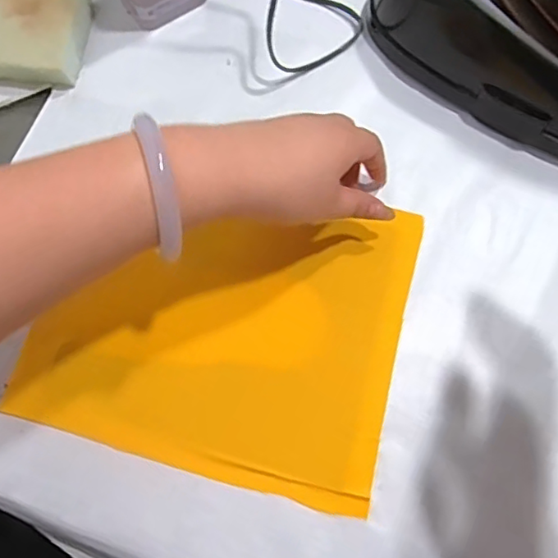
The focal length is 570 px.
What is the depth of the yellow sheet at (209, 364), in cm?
40.5
